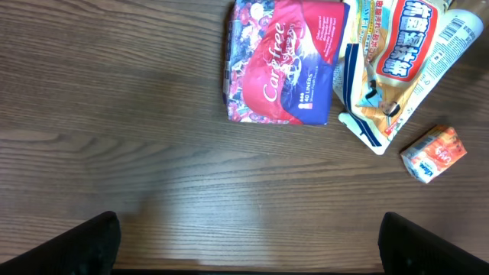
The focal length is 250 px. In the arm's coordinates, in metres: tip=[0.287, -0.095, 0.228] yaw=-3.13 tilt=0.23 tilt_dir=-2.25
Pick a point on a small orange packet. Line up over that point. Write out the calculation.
Small orange packet: at (435, 152)
Going straight down, the gripper lands at: (218, 113)
Error right in the image ≈ 0.307 m
Error up in the image ≈ -0.056 m
Image right, in the arm's axes = (cos(yaw), sin(yaw)) = (cos(-3.13), sin(-3.13)) = (-1.000, -0.012)
Image up, in the arm's axes = (-sin(yaw), cos(yaw)) = (0.012, -1.000)
Move = error right × image right + error up × image up = 0.307 × (-1.000, -0.012) + (-0.056) × (0.012, -1.000) = (-0.308, 0.052) m
Goal = tip + move = (0.287, -0.095) + (-0.308, 0.052) = (-0.021, -0.043) m
Length of the move = √((-0.308)² + 0.052²) = 0.312 m
Lined up to begin with (within 0.02 m)? 0.312 ≥ 0.02, so no
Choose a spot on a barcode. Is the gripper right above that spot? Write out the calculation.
Barcode: at (455, 24)
Going straight down, the gripper lands at: (218, 113)
Error right in the image ≈ 0.270 m
Error up in the image ≈ 0.109 m
Image right, in the arm's axes = (cos(yaw), sin(yaw)) = (cos(-3.13), sin(-3.13)) = (-1.000, -0.012)
Image up, in the arm's axes = (-sin(yaw), cos(yaw)) = (0.012, -1.000)
Move = error right × image right + error up × image up = 0.270 × (-1.000, -0.012) + 0.109 × (0.012, -1.000) = (-0.269, -0.112) m
Goal = tip + move = (0.287, -0.095) + (-0.269, -0.112) = (0.018, -0.207) m
Length of the move = √((-0.269)² + (-0.112)²) = 0.291 m
Lined up (within 0.02 m)? 0.291 ≥ 0.02, so no
